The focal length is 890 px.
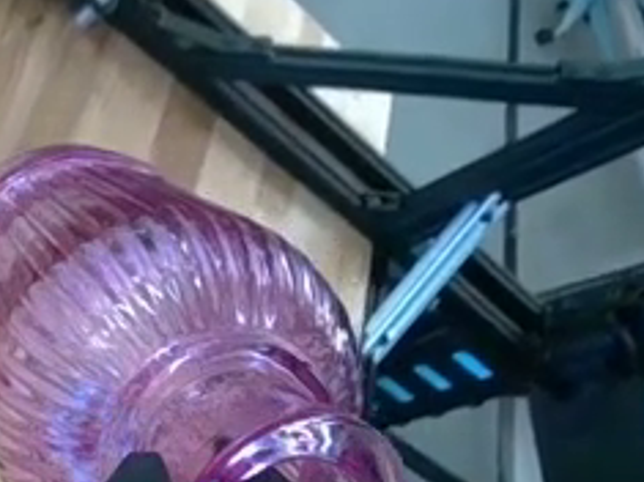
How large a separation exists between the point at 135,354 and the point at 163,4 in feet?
1.965

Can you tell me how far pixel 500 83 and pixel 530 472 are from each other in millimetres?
2151

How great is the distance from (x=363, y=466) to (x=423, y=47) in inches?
119.25

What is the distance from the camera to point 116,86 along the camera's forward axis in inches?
23.98

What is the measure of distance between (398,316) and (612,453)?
2.009 metres

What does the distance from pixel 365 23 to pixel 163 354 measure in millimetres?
2797

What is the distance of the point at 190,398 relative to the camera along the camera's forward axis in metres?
0.110

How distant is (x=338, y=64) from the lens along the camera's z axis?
2.150 ft

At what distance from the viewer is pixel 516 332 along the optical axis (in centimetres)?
87.2

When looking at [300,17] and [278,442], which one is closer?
[278,442]

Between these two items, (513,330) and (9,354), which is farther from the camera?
(513,330)

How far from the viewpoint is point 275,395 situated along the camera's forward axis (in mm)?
111

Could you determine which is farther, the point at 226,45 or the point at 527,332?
the point at 527,332

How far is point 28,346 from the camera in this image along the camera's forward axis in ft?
0.395

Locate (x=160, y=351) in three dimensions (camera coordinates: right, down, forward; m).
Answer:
(-0.022, 0.015, 0.117)

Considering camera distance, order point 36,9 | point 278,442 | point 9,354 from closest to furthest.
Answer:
point 278,442 → point 9,354 → point 36,9

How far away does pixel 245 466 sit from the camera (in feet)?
0.321

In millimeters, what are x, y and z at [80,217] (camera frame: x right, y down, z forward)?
(-38, -4, 136)

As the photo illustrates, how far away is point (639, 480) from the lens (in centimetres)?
243.9

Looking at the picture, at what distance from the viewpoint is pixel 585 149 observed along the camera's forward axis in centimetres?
69.1

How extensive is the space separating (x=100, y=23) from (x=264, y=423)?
564mm

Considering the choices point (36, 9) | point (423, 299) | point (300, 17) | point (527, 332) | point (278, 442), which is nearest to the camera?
point (278, 442)

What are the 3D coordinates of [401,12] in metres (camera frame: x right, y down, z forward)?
(0.229, -0.715, 3.031)
